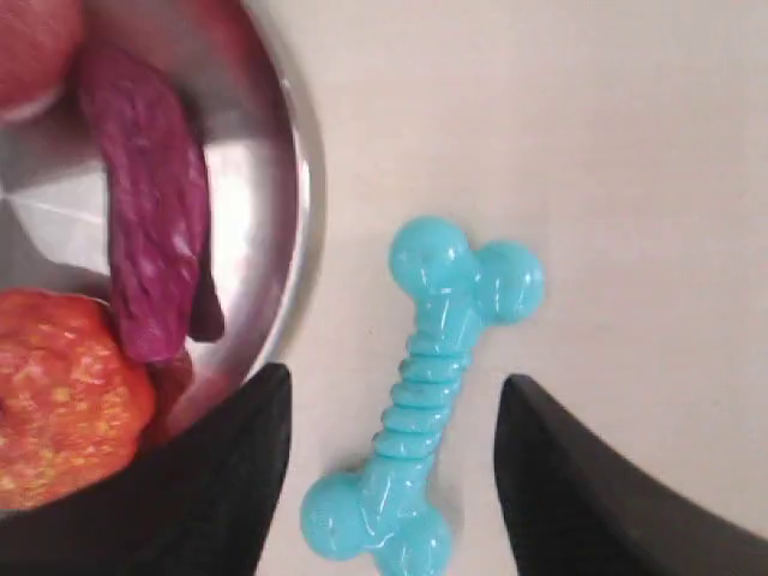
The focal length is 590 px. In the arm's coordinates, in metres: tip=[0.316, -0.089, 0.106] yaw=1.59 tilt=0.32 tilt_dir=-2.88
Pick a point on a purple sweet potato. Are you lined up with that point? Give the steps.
Purple sweet potato: pixel (145, 203)
Going straight down, the gripper lands at: (404, 330)
Offset right in the picture ≈ -0.095 m
Offset up in the picture ≈ 0.050 m
Picture right, in the arm's axes = (cos(yaw), sin(yaw)) = (cos(1.59), sin(1.59)) = (-0.019, 1.000)
Picture up, in the arm's axes = (-sin(yaw), cos(yaw)) = (-1.000, -0.019)
Move = offset right × picture right + offset up × picture up = -0.095 × (-0.019, 1.000) + 0.050 × (-1.000, -0.019) = (-0.048, -0.096) m
Target = tip + move = (0.316, -0.089) + (-0.048, -0.096) = (0.268, -0.185) m
Length of the move = √((-0.048)² + (-0.096)²) = 0.107 m
Lined up (within 0.02 m)? 0.107 ≥ 0.02, so no
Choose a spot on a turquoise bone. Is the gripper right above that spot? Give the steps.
Turquoise bone: pixel (423, 403)
Going straight down, the gripper lands at: (404, 330)
Offset right in the picture ≈ 0.009 m
Offset up in the picture ≈ -0.024 m
Picture right, in the arm's axes = (cos(yaw), sin(yaw)) = (cos(1.59), sin(1.59)) = (-0.019, 1.000)
Picture up, in the arm's axes = (-sin(yaw), cos(yaw)) = (-1.000, -0.019)
Move = offset right × picture right + offset up × picture up = 0.009 × (-0.019, 1.000) + (-0.024) × (-1.000, -0.019) = (0.024, 0.009) m
Target = tip + move = (0.316, -0.089) + (0.024, 0.009) = (0.340, -0.080) m
Length of the move = √(0.024² + 0.009²) = 0.026 m
Lined up (within 0.02 m)? 0.026 ≥ 0.02, so no
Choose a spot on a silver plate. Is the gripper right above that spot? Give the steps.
Silver plate: pixel (294, 179)
Going straight down, the gripper lands at: (404, 330)
Offset right in the picture ≈ -0.047 m
Offset up in the picture ≈ 0.062 m
Picture right, in the arm's axes = (cos(yaw), sin(yaw)) = (cos(1.59), sin(1.59)) = (-0.019, 1.000)
Picture up, in the arm's axes = (-sin(yaw), cos(yaw)) = (-1.000, -0.019)
Move = offset right × picture right + offset up × picture up = -0.047 × (-0.019, 1.000) + 0.062 × (-1.000, -0.019) = (-0.061, -0.048) m
Target = tip + move = (0.316, -0.089) + (-0.061, -0.048) = (0.255, -0.137) m
Length of the move = √((-0.061)² + (-0.048)²) = 0.078 m
Lined up (within 0.02 m)? 0.078 ≥ 0.02, so no
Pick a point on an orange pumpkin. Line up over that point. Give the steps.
Orange pumpkin: pixel (54, 403)
Going straight down, the gripper lands at: (404, 330)
Offset right in the picture ≈ -0.117 m
Offset up in the picture ≈ -0.021 m
Picture right, in the arm's axes = (cos(yaw), sin(yaw)) = (cos(1.59), sin(1.59)) = (-0.019, 1.000)
Picture up, in the arm's axes = (-sin(yaw), cos(yaw)) = (-1.000, -0.019)
Move = offset right × picture right + offset up × picture up = -0.117 × (-0.019, 1.000) + (-0.021) × (-1.000, -0.019) = (0.023, -0.117) m
Target = tip + move = (0.316, -0.089) + (0.023, -0.117) = (0.339, -0.206) m
Length of the move = √(0.023² + (-0.117)²) = 0.119 m
Lined up to begin with (within 0.02 m)? 0.119 ≥ 0.02, so no
